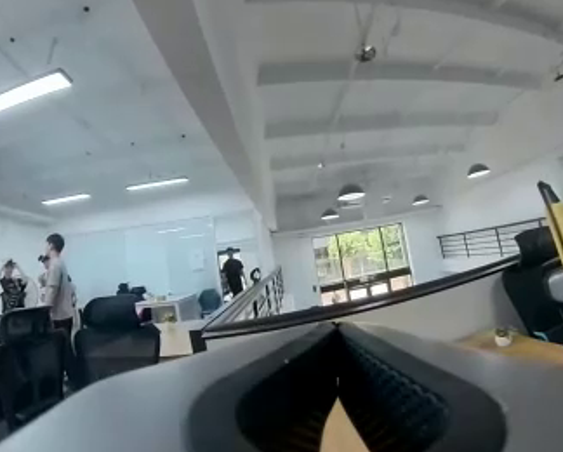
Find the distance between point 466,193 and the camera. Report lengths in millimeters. 5874 mm
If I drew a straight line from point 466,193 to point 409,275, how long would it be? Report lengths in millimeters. 2763 mm
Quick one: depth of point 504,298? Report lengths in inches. 39 in
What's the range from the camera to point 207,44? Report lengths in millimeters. 1014 mm
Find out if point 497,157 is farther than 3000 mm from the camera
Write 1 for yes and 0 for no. 1
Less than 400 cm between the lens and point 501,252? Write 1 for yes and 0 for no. 0
